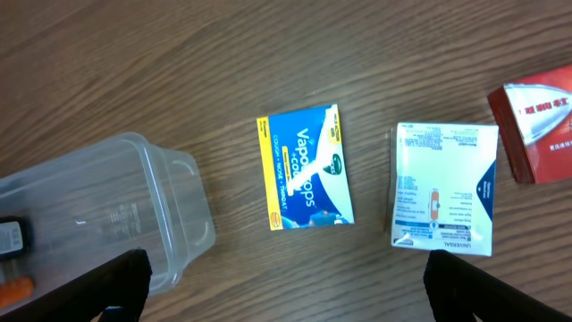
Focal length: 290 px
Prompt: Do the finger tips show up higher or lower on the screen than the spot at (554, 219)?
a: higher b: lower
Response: b

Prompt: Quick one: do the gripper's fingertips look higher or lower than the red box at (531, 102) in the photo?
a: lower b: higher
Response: a

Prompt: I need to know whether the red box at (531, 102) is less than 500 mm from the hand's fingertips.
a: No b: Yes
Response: b

